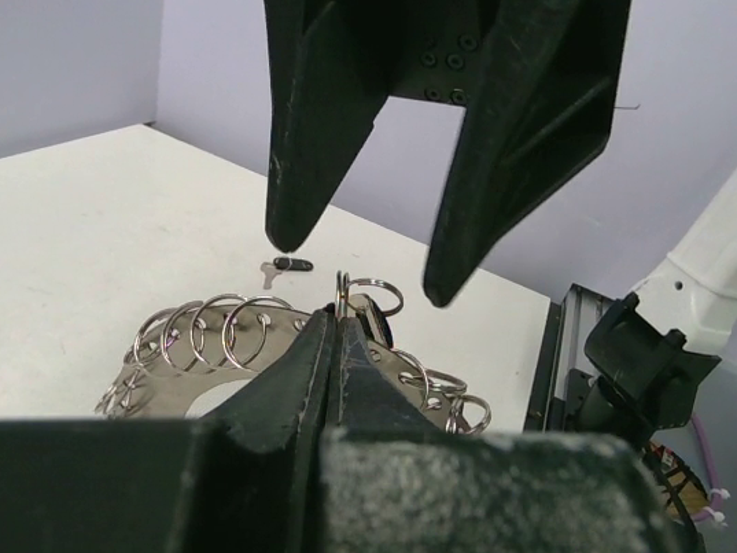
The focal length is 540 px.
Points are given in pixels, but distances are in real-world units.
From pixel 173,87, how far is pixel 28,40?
26.0 cm
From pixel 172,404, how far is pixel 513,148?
13.4 cm
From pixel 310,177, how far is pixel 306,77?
3.0 cm
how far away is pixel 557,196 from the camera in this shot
72.6 cm
